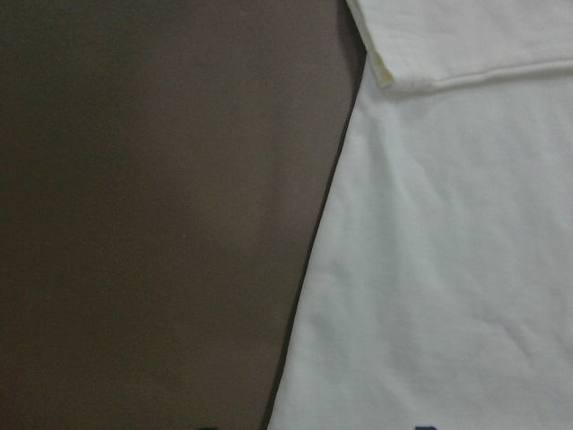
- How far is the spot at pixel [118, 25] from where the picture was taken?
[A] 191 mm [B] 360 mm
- [A] 191 mm
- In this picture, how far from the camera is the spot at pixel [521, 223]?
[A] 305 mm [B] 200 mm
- [B] 200 mm
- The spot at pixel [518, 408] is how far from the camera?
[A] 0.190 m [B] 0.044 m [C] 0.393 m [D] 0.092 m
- [A] 0.190 m
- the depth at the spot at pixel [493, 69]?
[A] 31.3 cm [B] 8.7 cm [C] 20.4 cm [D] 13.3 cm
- [C] 20.4 cm
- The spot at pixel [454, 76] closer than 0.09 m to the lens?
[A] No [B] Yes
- [A] No
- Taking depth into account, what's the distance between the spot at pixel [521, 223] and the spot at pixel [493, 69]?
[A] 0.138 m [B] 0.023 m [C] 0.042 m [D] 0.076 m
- [D] 0.076 m
